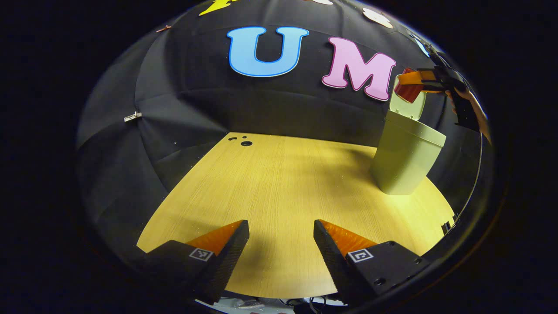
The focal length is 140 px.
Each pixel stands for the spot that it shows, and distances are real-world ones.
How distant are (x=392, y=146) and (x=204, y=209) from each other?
59.1cm

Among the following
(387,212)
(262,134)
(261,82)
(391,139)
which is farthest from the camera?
(262,134)

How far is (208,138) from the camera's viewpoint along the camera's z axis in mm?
665

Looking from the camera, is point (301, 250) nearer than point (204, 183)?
Yes

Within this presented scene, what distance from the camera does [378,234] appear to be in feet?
0.800

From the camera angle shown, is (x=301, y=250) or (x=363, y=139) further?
(x=363, y=139)

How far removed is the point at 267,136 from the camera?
2.318 feet

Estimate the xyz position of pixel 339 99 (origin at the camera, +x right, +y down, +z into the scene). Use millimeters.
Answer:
(268, -308, 522)

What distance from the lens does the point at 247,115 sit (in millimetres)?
615

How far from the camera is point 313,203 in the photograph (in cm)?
34.5

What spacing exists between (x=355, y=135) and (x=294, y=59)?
0.508 m

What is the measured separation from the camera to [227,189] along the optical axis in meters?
0.369

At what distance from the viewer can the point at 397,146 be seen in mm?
312

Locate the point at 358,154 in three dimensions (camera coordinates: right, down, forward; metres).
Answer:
(0.397, -0.033, 0.614)

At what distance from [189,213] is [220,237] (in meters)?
0.250

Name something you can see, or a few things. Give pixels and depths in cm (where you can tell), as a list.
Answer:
- raised lid (407, 107)
- wooden desktop (279, 183): 40.9 cm
- garbage bin (405, 159)

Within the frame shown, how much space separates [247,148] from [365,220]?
1.746 ft

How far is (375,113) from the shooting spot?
518mm
